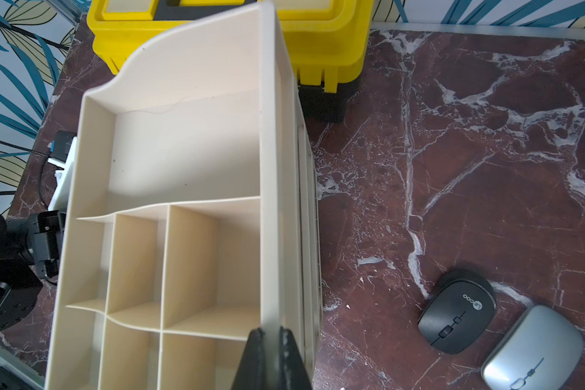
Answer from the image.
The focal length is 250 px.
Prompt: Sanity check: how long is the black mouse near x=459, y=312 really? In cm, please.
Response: 9.8

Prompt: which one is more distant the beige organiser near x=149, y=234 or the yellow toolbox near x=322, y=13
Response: yellow toolbox

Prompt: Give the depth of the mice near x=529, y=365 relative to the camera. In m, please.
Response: 0.275

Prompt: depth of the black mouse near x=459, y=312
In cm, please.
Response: 29.3

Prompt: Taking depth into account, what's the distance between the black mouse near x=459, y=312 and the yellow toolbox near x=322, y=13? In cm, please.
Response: 34.3

